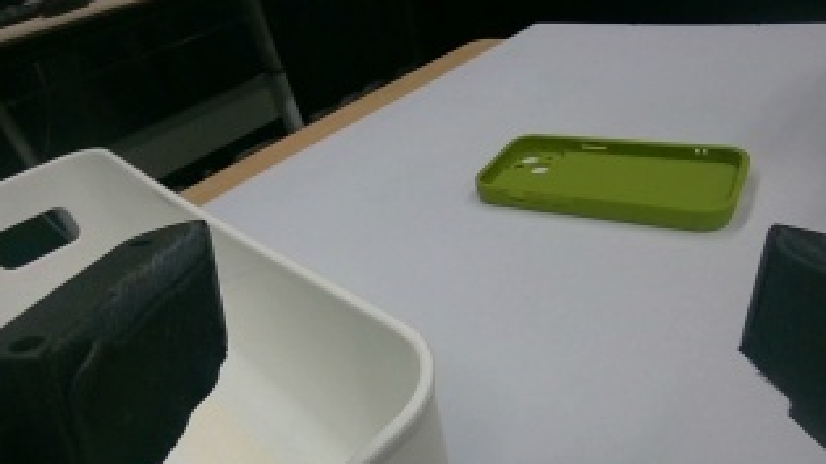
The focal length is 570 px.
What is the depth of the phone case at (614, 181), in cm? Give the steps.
Physical size ≈ 15.3 cm
Opposite edges: (481, 174), (740, 189)
Size in pixels = √((740 − 481)² + (189 − 174)²) = 259 px
Distance = focal length × physical size ÷ size in pixels = 570 × 15.3 ÷ 259 = 33.7 cm
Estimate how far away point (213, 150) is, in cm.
181.9
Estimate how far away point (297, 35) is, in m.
2.304
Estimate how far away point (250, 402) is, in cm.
25.0
